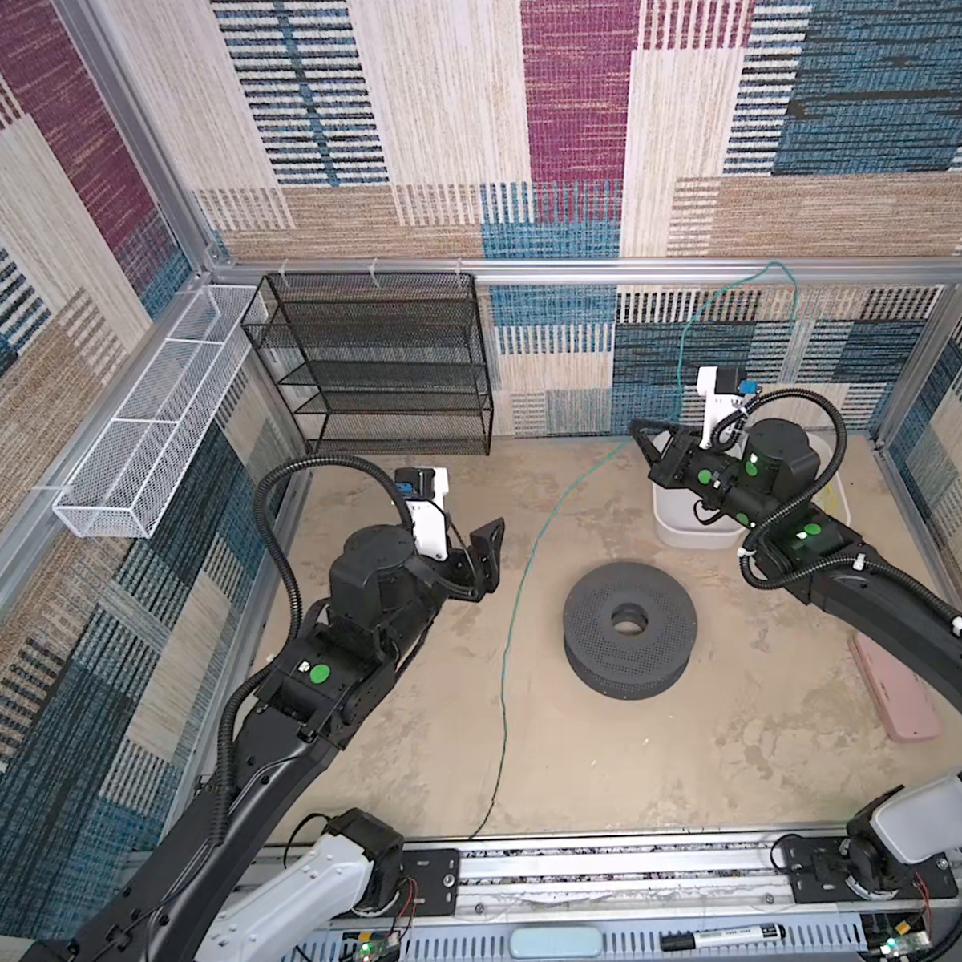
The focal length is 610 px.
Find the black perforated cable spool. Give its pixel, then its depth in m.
(649, 663), 0.861 m
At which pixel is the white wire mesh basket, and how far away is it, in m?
(111, 493), 0.702 m
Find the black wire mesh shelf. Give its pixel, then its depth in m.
(361, 364), 1.127 m
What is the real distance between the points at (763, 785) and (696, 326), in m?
0.750
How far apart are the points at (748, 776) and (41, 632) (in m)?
0.859
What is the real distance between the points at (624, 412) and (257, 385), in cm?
68.8
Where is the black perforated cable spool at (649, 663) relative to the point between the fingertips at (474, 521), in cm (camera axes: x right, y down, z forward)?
22.2, 20.7, 16.2
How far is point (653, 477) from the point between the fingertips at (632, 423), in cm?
9.8
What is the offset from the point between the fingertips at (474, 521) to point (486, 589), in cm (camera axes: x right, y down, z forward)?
2.3, 6.8, -7.3
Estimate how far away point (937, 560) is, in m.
1.107
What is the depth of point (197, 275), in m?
0.934
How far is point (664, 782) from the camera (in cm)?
81.9
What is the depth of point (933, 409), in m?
1.127
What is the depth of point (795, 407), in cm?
124.3
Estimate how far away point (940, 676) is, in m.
0.493
